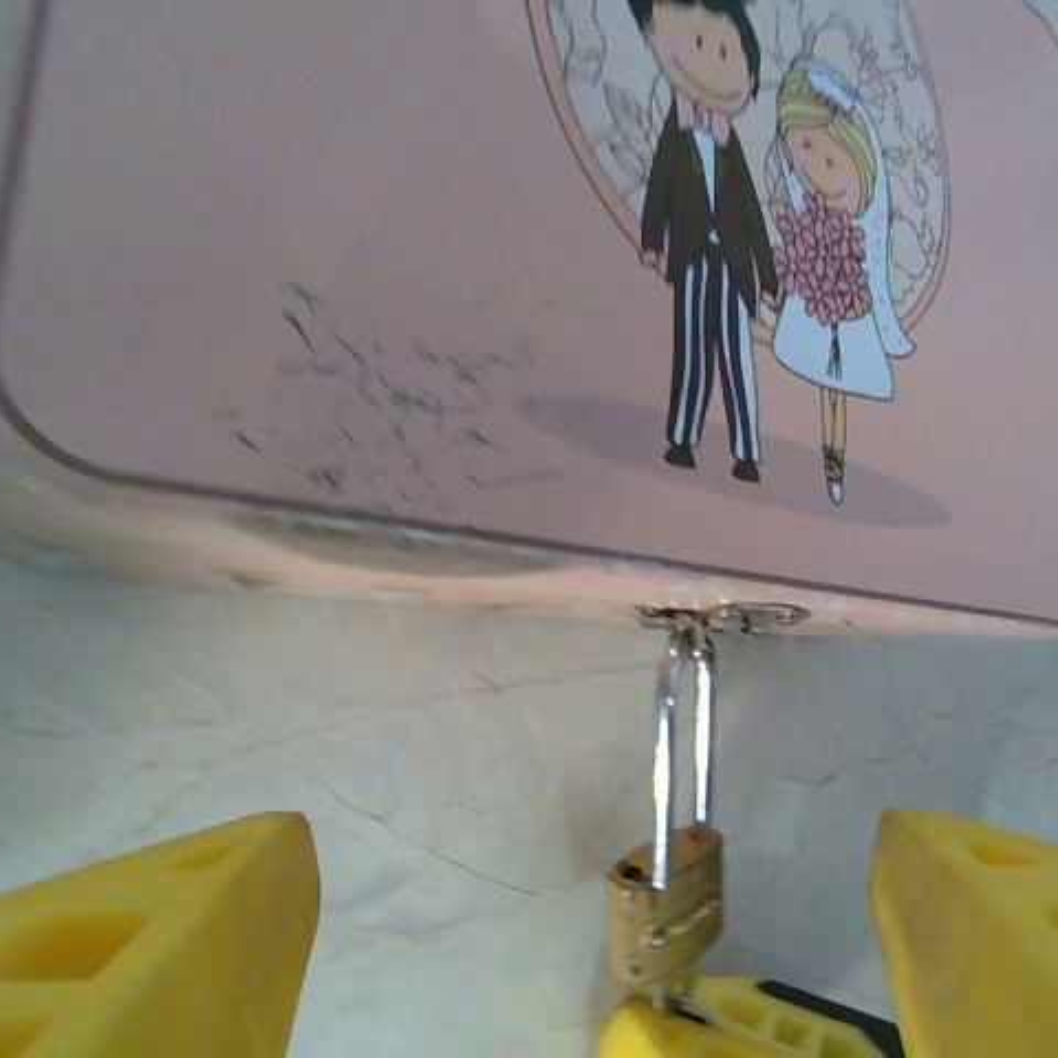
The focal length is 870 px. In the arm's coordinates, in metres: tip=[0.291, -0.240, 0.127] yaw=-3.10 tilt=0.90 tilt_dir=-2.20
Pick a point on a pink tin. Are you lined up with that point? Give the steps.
Pink tin: pixel (552, 307)
Going straight down, the gripper lands at: (266, 793)
Gap right in the picture ≈ 0.008 m
Gap up in the picture ≈ 0.075 m
Picture right, in the arm's axes = (cos(yaw), sin(yaw)) = (cos(-3.10), sin(-3.10)) = (-0.999, -0.042)
Picture up, in the arm's axes = (-sin(yaw), cos(yaw)) = (0.042, -0.999)
Move = gap right * picture right + gap up * picture up = 0.008 * (-0.999, -0.042) + 0.075 * (0.042, -0.999) = (-0.005, -0.075) m
Target = tip + move = (0.291, -0.240) + (-0.005, -0.075) = (0.286, -0.315) m
Distance to move = sqrt((-0.005)^2 + (-0.075)^2) = 0.075 m
Lined up (within 0.02 m)? 0.075 >= 0.02, so no
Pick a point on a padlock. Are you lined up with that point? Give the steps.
Padlock: pixel (666, 887)
Going straight down, the gripper lands at: (266, 793)
Gap right in the picture ≈ 0.072 m
Gap up in the picture ≈ -0.020 m
Picture right, in the arm's axes = (cos(yaw), sin(yaw)) = (cos(-3.10), sin(-3.10)) = (-0.999, -0.042)
Picture up, in the arm's axes = (-sin(yaw), cos(yaw)) = (0.042, -0.999)
Move = gap right * picture right + gap up * picture up = 0.072 * (-0.999, -0.042) + (-0.020) * (0.042, -0.999) = (-0.073, 0.017) m
Target = tip + move = (0.291, -0.240) + (-0.073, 0.017) = (0.218, -0.223) m
Distance to move = sqrt((-0.073)^2 + 0.017^2) = 0.075 m
Lined up (within 0.02 m)? 0.075 >= 0.02, so no
